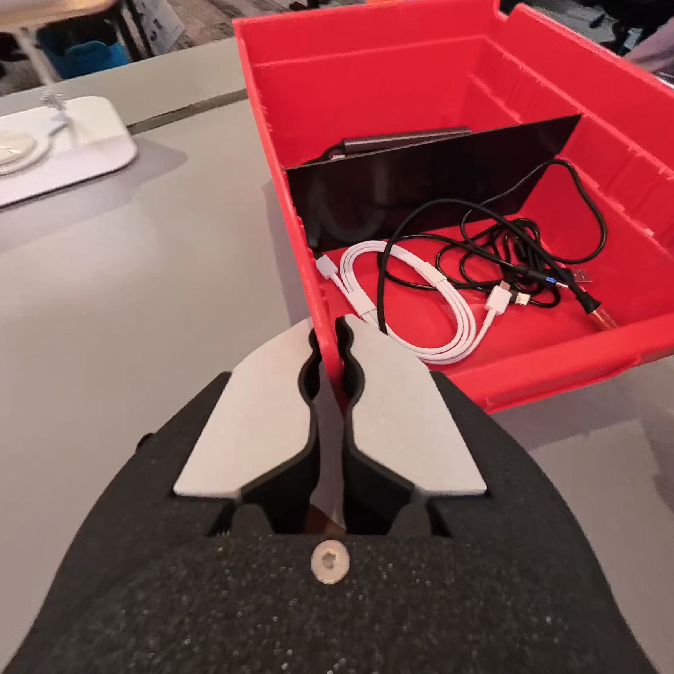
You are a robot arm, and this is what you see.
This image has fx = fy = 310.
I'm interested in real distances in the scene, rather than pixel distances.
[request] Say how far the spot at (14, 148) is from the spot at (161, 205). Use a full sentence.
[reply] A string stretched from the spot at (14, 148) to the spot at (161, 205) would measure 17 centimeters.
[request] Estimate how far from the lens the spot at (161, 205) is. Use a full sentence.
[reply] The range from the camera to the spot at (161, 205) is 29 centimeters.
[request] What distance separates the spot at (14, 148) from the camera? Use a full sentence.
[reply] From the viewpoint of this photo, the spot at (14, 148) is 31 centimeters away.
[request] Check which of the spot at (530, 633) and the spot at (637, 118) is farther from the camera. Use a full sentence.
[reply] Of the spot at (530, 633) and the spot at (637, 118), the one with the larger depth is the spot at (637, 118).
[request] What's the distance to the spot at (156, 439) from the camera position? Use a full sentence.
[reply] The camera is separated from the spot at (156, 439) by 7 centimeters.
[request] Judging from the image, how far is the spot at (637, 118) from the spot at (530, 633)? Use a full sentence.
[reply] The distance separating the spot at (637, 118) and the spot at (530, 633) is roughly 26 centimeters.
[request] The spot at (313, 541) vs the spot at (644, 87), which is nearer the lens? Use a full sentence.
[reply] In the comparison between the spot at (313, 541) and the spot at (644, 87), the closer to the camera is the spot at (313, 541).
[request] If you stretched a string from the spot at (156, 439) straight to the spot at (313, 541), how long would it be? Use a full sentence.
[reply] The distance from the spot at (156, 439) to the spot at (313, 541) is 5 centimeters.
